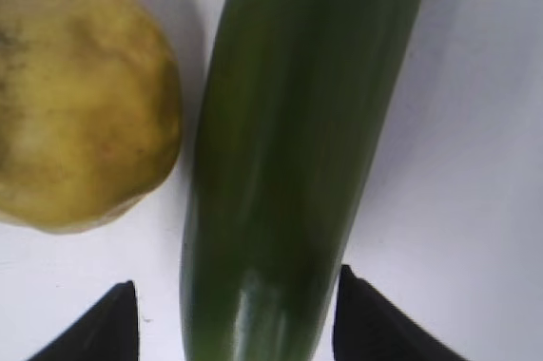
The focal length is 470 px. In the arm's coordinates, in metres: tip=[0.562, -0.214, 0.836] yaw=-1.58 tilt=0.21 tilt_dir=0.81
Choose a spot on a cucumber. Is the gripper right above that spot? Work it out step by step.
Cucumber: at (300, 81)
Going straight down, the gripper lands at: (236, 308)
Gap right in the picture ~ 0.014 m
Gap up in the picture ~ 0.057 m
Picture right, in the arm's axes = (cos(yaw), sin(yaw)) = (cos(-1.58), sin(-1.58)) = (-0.009, -1.000)
Picture up, in the arm's axes = (-sin(yaw), cos(yaw)) = (1.000, -0.009)
Move = gap right * picture right + gap up * picture up = 0.014 * (-0.009, -1.000) + 0.057 * (1.000, -0.009) = (0.057, -0.015) m
Target = tip + move = (0.562, -0.214) + (0.057, -0.015) = (0.619, -0.229) m
Distance to move = sqrt(0.057**2 + (-0.015)**2) = 0.059 m
Lined up (within 0.02 m)? 0.059 >= 0.02, so no
